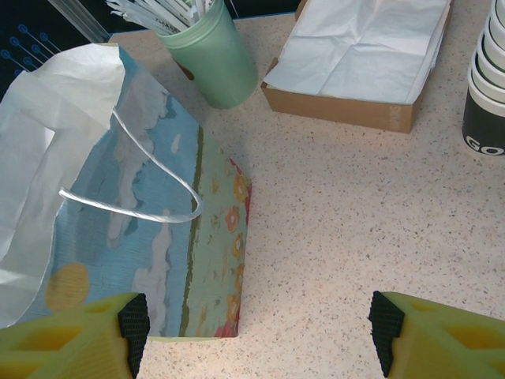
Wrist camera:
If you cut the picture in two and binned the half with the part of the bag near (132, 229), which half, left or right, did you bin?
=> Left.
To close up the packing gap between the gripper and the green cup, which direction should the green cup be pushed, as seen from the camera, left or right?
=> Right.
